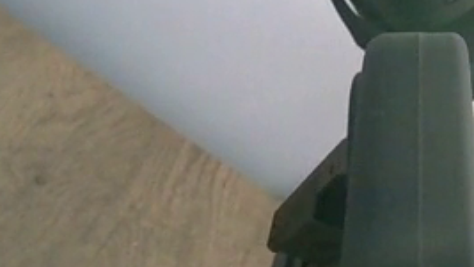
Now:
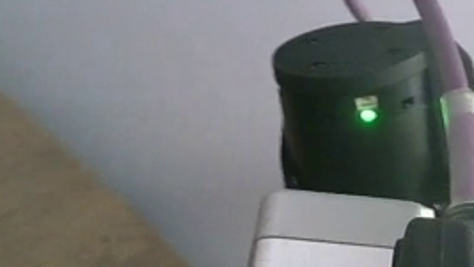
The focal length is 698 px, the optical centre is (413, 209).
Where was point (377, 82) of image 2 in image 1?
moved
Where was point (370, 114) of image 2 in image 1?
moved
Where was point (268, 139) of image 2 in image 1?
out of view
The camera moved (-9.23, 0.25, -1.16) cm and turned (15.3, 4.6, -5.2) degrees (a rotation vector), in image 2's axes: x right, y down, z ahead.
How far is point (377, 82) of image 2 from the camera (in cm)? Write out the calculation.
In image 1: it moved, so can't triangulate
Depth ≈ 22.6 cm
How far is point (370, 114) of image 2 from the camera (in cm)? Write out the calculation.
In image 1: it moved, so can't triangulate
Depth ≈ 23.0 cm
